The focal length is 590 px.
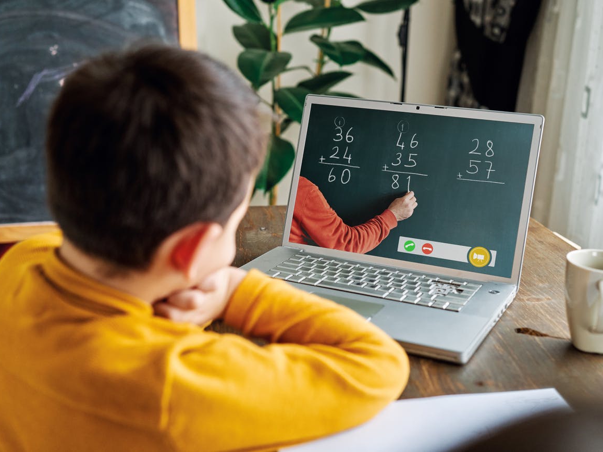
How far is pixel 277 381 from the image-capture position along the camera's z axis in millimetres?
498

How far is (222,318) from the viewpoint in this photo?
0.65m

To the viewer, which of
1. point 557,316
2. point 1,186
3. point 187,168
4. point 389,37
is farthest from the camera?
point 389,37

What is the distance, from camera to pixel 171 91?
1.46 feet

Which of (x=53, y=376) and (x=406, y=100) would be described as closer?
(x=53, y=376)

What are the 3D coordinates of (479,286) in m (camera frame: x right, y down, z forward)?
(0.27, 0.09, 0.88)

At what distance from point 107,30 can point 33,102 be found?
0.92ft

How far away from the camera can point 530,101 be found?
230cm

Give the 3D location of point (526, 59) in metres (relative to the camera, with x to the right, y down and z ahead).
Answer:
(0.88, -0.65, 2.29)

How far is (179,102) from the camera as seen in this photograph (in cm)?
44

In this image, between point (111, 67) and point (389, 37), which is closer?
point (111, 67)

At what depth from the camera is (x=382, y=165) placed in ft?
3.27

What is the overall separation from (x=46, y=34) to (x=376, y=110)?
3.39 ft

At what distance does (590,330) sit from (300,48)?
207 centimetres

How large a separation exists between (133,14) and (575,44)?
1403mm

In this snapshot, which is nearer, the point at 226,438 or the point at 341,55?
the point at 226,438

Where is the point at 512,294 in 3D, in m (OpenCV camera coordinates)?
(0.31, 0.10, 0.86)

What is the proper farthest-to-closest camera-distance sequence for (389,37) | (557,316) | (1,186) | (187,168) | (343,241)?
(389,37), (1,186), (343,241), (557,316), (187,168)

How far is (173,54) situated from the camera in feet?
1.58

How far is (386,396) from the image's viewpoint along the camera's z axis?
0.56 meters

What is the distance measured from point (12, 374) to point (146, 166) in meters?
0.23

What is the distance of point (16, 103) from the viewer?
62.0 inches

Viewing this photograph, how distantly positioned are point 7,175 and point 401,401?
139 cm
